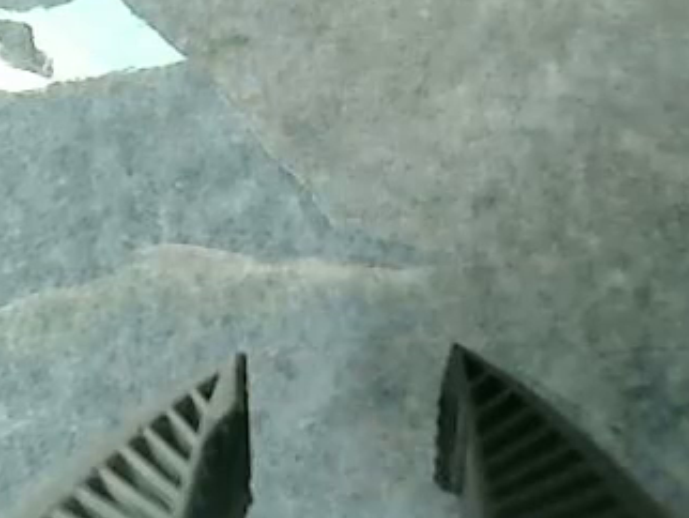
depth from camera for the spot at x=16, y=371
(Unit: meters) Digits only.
0.160
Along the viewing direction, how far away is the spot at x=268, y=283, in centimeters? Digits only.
15.1
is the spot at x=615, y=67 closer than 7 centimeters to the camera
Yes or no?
no
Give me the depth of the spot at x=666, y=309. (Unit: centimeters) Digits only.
13.5
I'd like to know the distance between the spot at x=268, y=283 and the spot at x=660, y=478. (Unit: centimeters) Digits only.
6.3
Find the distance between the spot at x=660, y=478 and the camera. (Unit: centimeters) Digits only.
13.3
